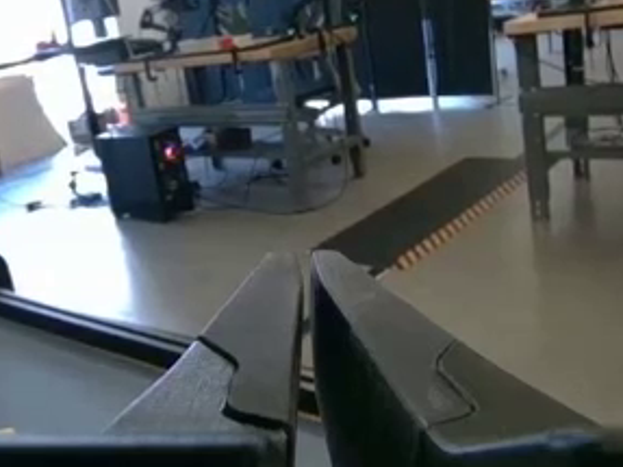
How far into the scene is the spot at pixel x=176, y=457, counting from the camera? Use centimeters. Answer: Around 3.6 cm.
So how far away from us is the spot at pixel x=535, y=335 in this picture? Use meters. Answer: The depth is 2.163 m.
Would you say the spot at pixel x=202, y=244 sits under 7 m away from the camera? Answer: yes
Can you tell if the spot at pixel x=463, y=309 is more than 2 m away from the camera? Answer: yes
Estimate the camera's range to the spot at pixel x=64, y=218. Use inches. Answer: The depth is 162.5 in.
